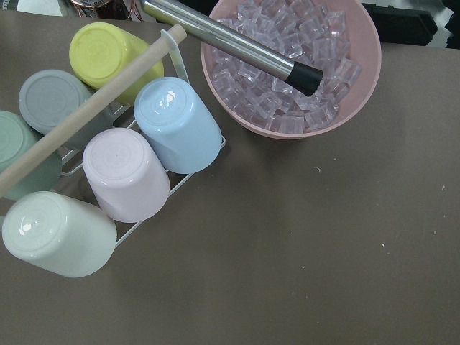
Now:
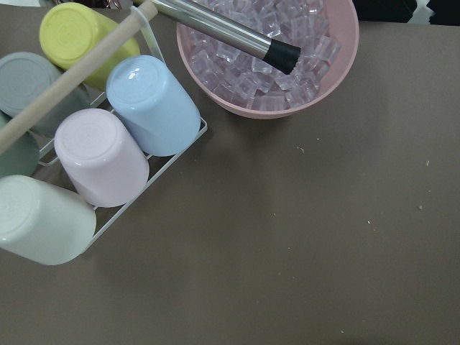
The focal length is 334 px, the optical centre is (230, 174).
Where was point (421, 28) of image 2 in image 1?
[440, 51]
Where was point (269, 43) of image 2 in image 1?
[292, 65]
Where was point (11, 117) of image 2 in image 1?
[41, 134]
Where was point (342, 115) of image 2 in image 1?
[359, 135]
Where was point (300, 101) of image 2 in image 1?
[319, 122]
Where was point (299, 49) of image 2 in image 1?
[321, 72]
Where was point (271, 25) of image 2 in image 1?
[293, 46]
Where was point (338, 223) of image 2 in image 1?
[353, 243]
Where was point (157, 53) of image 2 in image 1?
[183, 73]
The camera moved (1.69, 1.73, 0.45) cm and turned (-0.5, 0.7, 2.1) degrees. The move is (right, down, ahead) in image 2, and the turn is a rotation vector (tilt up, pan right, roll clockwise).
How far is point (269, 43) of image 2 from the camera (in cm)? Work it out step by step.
Match in image 1: (292, 65)
Lens distortion: small
Corrected for the turn = (292, 65) rotated by (0.5, -0.7, -2.1) degrees = (284, 60)
Parallax in y = 60 - 43 = 17 px
Pixels from centre = 60 - 174 = -114 px
Depth = (focal length · move down - pixels from centre · move ahead) / parallax = (334 · 1.73 - (-114) · 0.45) / 17 = (577.82 - (-51.3)) / 17 = 629.12 / 17 = 37.0 cm
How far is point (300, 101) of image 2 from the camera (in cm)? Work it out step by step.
Match in image 1: (319, 122)
Lens distortion: small
Corrected for the turn = (319, 122) rotated by (0.5, -0.7, -2.1) degrees = (313, 116)
Parallax in y = 116 - 101 = 15 px
Pixels from centre = 116 - 174 = -58 px
Depth = (focal length · move down - pixels from centre · move ahead) / parallax = (334 · 1.73 - (-58) · 0.45) / 15 = (577.82 - (-26.1)) / 15 = 603.92 / 15 = 40.3 cm
